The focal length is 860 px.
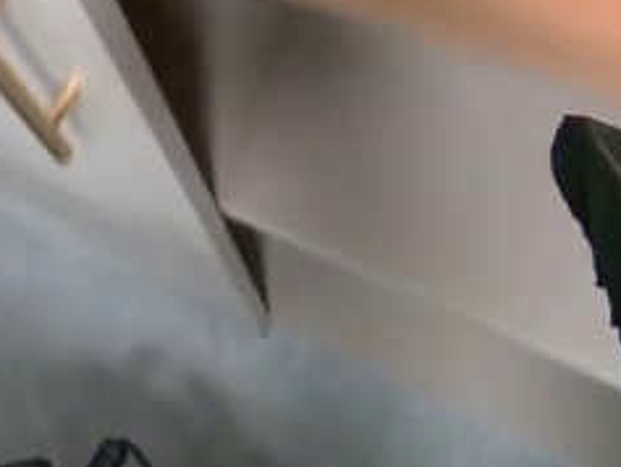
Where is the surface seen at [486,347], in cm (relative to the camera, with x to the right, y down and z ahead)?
(14.7, 9.6, 78.9)

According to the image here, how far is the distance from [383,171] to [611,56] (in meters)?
0.39

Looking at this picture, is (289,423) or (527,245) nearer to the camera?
(527,245)

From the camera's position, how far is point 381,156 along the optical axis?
22.48 inches

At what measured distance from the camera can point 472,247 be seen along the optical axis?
21.49 inches

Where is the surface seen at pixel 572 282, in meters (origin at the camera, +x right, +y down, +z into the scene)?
(0.148, 0.026, 0.534)

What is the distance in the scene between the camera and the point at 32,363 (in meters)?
0.96

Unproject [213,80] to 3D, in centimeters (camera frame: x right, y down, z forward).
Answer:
(-6.8, -10.7, 59.6)

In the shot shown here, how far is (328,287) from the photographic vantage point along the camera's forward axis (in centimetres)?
81.7

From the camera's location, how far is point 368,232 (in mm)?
557

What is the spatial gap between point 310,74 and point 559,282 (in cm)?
20.4

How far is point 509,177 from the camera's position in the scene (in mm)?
557

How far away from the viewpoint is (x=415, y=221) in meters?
0.56

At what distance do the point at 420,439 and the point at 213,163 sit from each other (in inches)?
16.71

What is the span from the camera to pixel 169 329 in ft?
3.10

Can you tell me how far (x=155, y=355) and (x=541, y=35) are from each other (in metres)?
0.80

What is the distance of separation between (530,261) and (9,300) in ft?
2.14

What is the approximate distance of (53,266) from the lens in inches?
38.62

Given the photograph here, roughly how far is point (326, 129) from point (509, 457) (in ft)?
1.45
